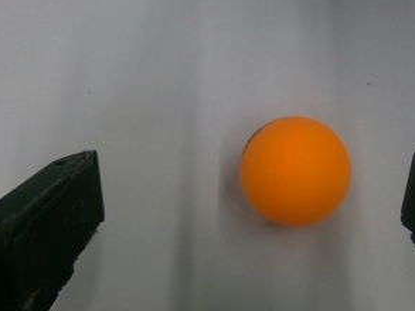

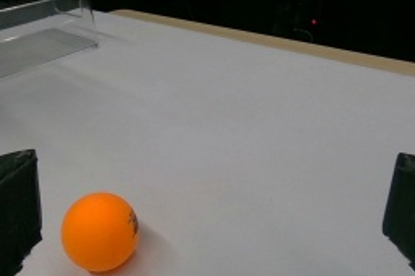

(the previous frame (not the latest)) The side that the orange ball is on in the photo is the right.
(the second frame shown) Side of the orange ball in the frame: left.
